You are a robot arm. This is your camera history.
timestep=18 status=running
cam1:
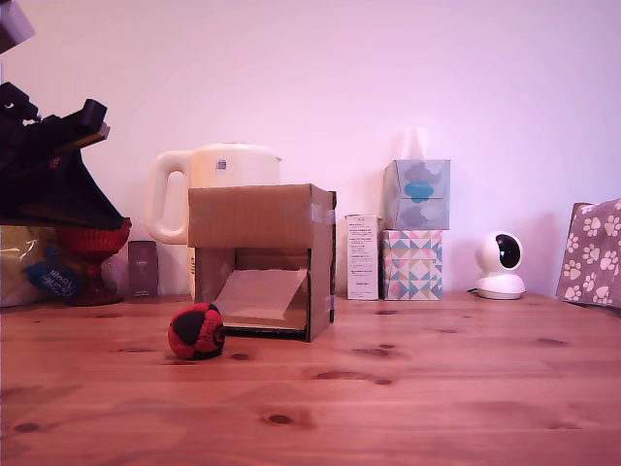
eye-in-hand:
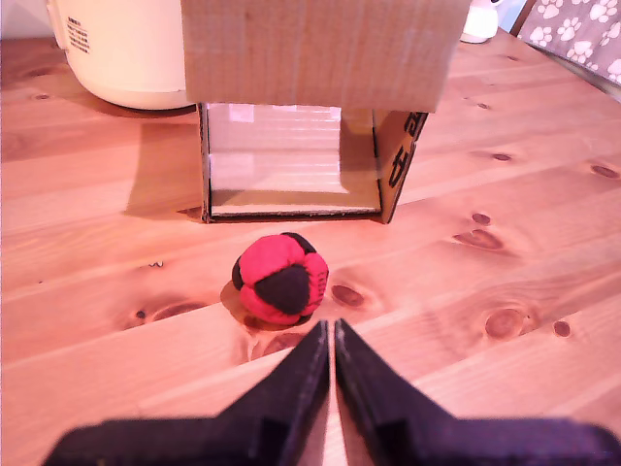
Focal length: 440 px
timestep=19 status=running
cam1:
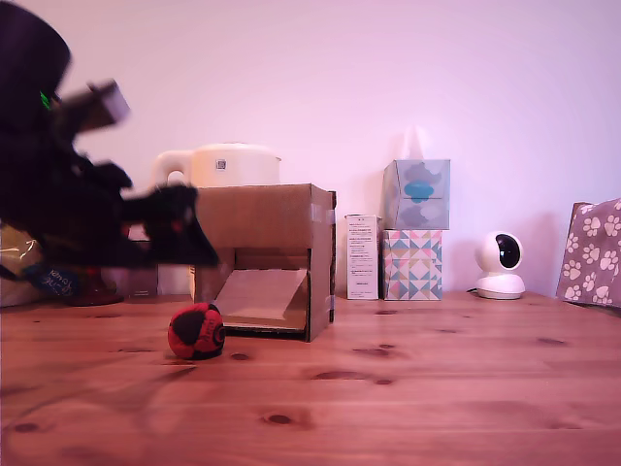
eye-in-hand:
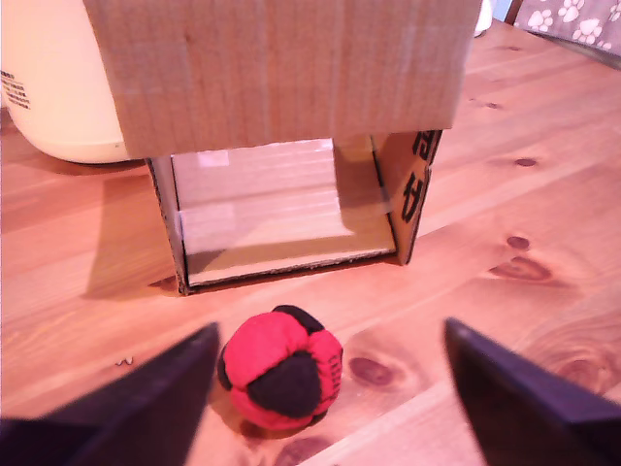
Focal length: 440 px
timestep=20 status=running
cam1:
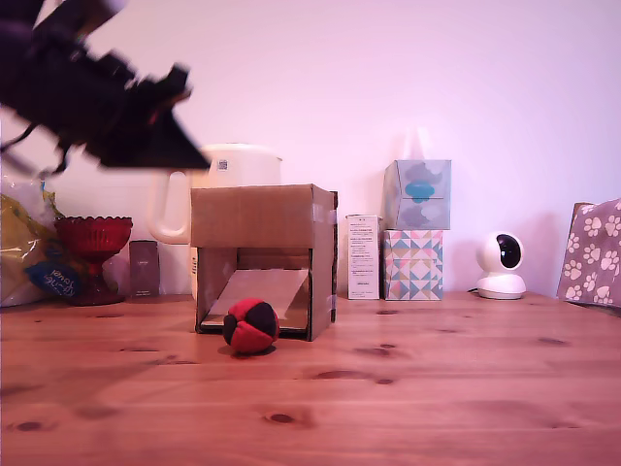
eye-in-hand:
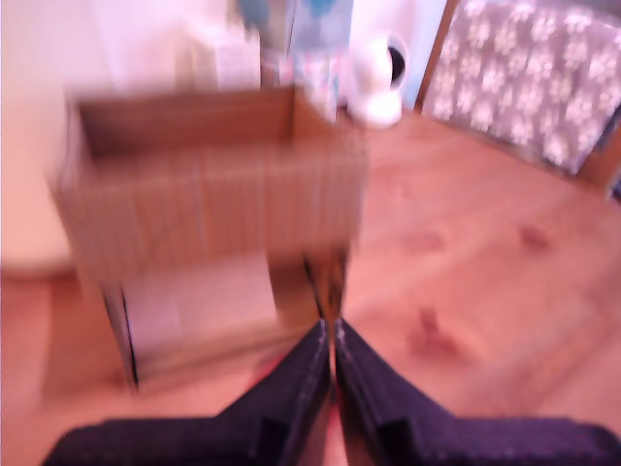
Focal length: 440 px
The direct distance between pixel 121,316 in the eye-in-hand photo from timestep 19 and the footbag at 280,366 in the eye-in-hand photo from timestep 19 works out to 0.120m.
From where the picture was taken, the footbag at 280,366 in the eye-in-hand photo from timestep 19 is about 0.192m away.
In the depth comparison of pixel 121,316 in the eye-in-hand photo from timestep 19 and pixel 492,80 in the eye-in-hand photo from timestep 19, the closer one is pixel 121,316 in the eye-in-hand photo from timestep 19.
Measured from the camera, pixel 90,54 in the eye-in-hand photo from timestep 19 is 0.293m away.
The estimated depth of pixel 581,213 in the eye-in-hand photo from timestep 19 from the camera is 0.336m.
